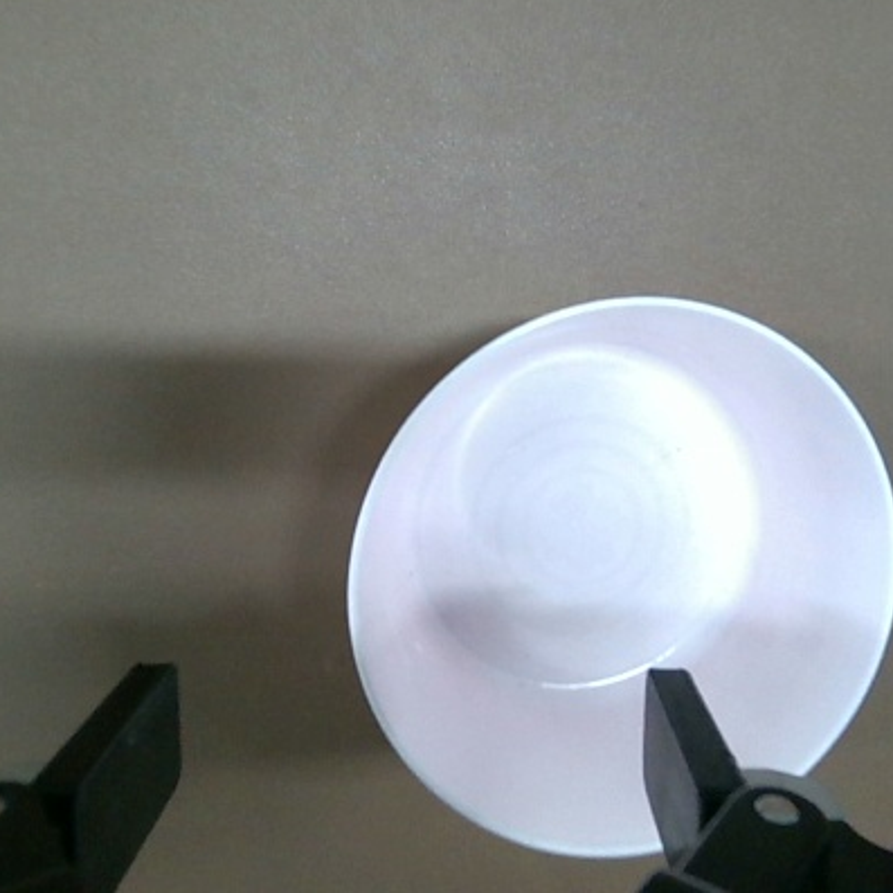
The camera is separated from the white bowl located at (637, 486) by 22.2 centimeters.
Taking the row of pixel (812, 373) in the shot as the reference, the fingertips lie below it.
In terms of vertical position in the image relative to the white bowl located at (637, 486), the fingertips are further down.
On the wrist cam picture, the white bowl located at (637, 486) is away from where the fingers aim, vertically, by 2.6 centimeters up.
